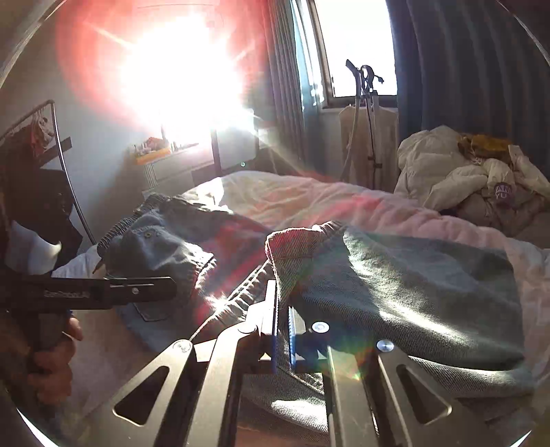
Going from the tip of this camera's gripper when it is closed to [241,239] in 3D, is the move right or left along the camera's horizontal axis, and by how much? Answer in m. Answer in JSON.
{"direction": "left", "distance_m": 0.052}

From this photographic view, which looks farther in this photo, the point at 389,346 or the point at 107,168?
the point at 107,168

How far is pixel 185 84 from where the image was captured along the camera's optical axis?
1262 millimetres

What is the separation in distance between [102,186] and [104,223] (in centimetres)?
27.4

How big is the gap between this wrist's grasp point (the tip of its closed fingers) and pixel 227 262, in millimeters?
140

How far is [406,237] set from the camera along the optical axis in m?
0.243

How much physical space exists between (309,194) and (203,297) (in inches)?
12.17

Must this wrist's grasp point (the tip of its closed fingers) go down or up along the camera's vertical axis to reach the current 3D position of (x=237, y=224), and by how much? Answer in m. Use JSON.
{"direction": "up", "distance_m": 0.047}

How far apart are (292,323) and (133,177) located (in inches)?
64.69

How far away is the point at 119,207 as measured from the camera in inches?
48.23

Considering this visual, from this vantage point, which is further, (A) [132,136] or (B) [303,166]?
(B) [303,166]

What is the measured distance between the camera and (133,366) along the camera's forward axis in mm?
152

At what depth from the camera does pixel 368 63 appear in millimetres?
1038

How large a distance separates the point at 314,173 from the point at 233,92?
3.484 ft

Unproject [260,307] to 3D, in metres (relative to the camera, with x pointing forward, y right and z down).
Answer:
(0.102, -0.010, 0.038)

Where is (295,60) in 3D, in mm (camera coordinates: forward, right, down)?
(1199, 122, -1288)

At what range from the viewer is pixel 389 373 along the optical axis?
0.165 ft

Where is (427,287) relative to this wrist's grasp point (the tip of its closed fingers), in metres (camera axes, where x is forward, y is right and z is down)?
(0.027, 0.138, 0.016)

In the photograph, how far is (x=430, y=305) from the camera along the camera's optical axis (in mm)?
139

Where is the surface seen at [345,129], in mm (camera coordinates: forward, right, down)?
(1221, 438, -671)

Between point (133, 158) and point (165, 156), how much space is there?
420 millimetres

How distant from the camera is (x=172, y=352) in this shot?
0.060m

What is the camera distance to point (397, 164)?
107.5 cm

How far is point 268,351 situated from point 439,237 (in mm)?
313

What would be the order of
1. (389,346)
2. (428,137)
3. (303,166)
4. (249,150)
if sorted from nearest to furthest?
(389,346)
(428,137)
(249,150)
(303,166)

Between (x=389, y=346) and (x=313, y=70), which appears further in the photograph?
(x=313, y=70)

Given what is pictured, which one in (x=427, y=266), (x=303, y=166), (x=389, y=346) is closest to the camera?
(x=389, y=346)
